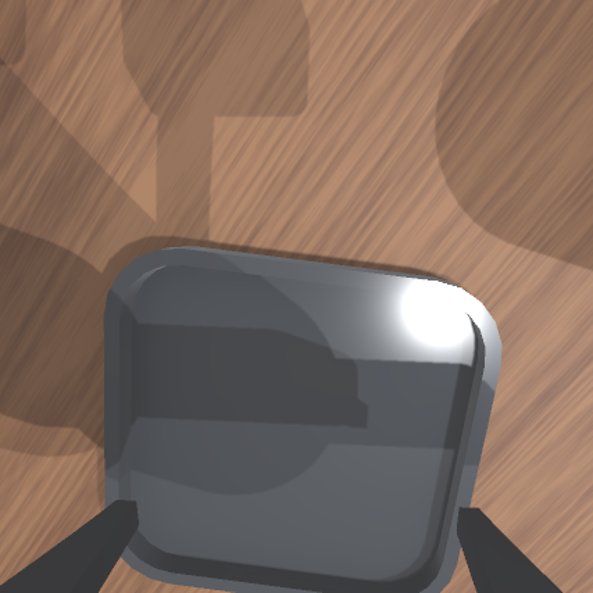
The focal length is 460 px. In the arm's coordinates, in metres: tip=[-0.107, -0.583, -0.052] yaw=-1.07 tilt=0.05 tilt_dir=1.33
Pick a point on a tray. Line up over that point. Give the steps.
Tray: at (295, 424)
Spot straight below the gripper: (313, 438)
Error right in the image ≈ -0.007 m
Error up in the image ≈ 0.005 m
Image right, in the arm's axes = (cos(yaw), sin(yaw)) = (cos(-1.07), sin(-1.07)) = (0.480, -0.877)
Image up, in the arm's axes = (-sin(yaw), cos(yaw)) = (0.877, 0.480)
Move = error right * image right + error up * image up = -0.007 * (0.480, -0.877) + 0.005 * (0.877, 0.480) = (0.001, 0.009) m
Target = tip + move = (-0.107, -0.583) + (0.001, 0.009) = (-0.106, -0.574) m
Distance to move = sqrt(0.001^2 + 0.009^2) = 0.009 m
Already lined up (within 0.02 m)? 0.009 < 0.02, so yes
